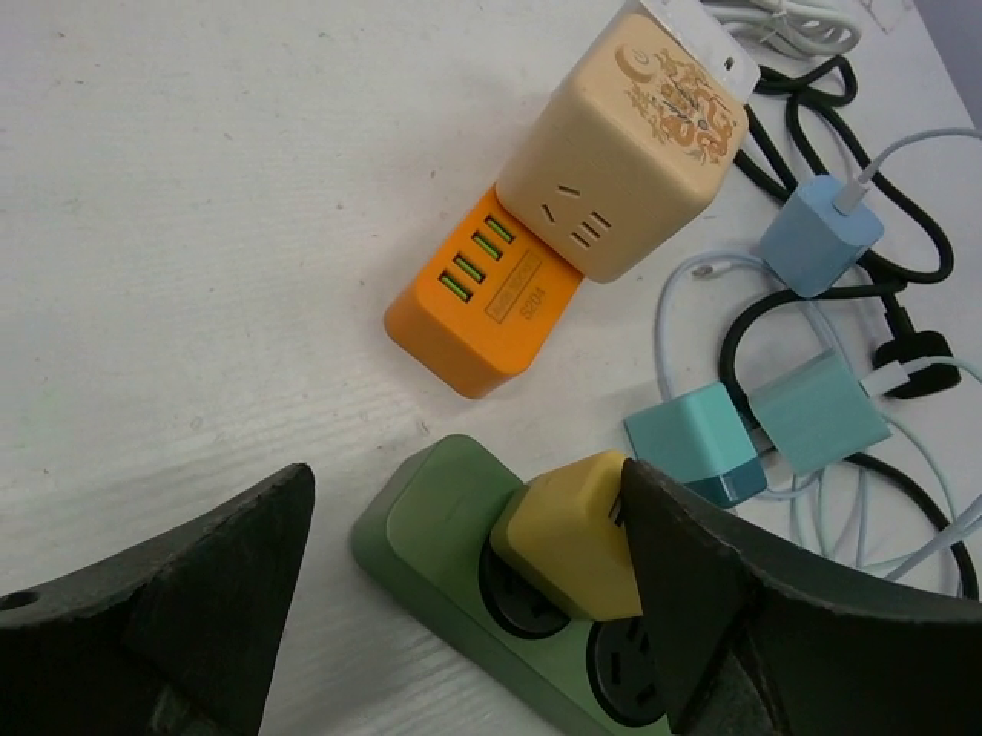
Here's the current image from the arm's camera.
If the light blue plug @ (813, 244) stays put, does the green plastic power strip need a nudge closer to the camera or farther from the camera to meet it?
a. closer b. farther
b
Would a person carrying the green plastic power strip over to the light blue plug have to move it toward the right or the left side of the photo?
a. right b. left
a
